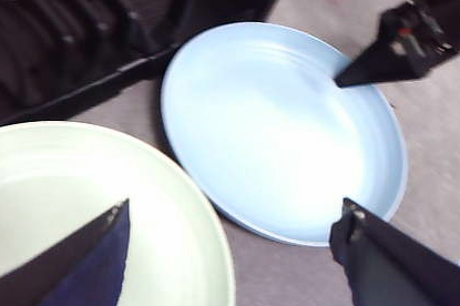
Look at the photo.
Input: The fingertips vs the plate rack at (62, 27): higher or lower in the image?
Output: In the image, the fingertips appear lower than the plate rack at (62, 27).
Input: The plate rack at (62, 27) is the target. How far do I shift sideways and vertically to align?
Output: Aiming the tool tip at the plate rack at (62, 27) without moving forward requires 10.4 cm left and 1.5 cm up.
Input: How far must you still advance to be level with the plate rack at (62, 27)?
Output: Moving straight along its axis, the tool tip reaches the level of the plate rack at (62, 27) after 19.3 cm.
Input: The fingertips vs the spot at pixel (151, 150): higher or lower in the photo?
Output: In the photo, the fingertips appear lower than the spot at pixel (151, 150).
